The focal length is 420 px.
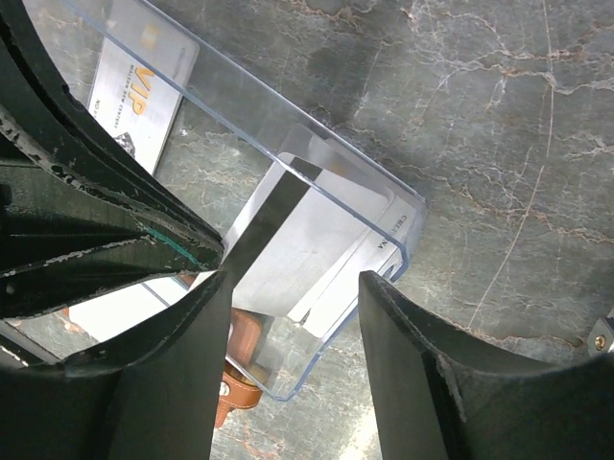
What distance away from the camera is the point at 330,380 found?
0.25m

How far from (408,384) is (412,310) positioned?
23mm

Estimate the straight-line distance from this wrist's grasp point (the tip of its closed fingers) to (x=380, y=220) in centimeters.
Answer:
4.7

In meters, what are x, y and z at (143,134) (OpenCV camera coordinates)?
(-0.094, -0.055, 0.235)

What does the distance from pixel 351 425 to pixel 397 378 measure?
0.18m

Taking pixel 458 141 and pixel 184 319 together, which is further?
pixel 458 141

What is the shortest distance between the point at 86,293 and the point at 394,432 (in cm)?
11.3

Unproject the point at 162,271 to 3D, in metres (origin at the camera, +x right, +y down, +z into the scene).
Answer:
(-0.057, 0.016, 0.162)

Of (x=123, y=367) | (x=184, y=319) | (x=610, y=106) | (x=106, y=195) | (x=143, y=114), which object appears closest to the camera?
(x=123, y=367)

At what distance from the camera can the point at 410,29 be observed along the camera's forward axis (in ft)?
0.55

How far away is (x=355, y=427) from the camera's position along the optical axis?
25.0 cm

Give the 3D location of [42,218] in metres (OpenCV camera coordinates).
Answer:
(-0.080, -0.004, 0.123)

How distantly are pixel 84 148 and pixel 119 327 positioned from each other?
0.22 metres

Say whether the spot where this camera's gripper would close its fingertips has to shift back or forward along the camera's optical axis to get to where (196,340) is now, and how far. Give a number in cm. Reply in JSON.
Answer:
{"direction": "back", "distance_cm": 5.2}

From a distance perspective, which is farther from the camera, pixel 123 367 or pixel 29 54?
pixel 29 54

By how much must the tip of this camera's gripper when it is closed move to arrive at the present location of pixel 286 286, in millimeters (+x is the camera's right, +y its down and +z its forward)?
(-5, 9, 46)

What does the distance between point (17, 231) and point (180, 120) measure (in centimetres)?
12.0

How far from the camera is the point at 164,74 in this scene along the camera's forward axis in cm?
21.9

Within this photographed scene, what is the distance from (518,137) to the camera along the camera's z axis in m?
0.17

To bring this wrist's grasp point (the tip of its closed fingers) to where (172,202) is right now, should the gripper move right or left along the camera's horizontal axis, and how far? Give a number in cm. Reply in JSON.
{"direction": "left", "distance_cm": 4.5}

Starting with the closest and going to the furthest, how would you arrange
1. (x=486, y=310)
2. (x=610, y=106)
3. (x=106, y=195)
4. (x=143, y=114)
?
1. (x=106, y=195)
2. (x=610, y=106)
3. (x=486, y=310)
4. (x=143, y=114)

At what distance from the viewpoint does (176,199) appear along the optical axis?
0.512 ft

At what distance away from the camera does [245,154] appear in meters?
0.22

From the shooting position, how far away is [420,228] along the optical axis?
0.624 feet

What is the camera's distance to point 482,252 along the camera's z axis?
7.38 inches

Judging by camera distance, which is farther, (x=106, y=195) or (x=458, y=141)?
(x=458, y=141)
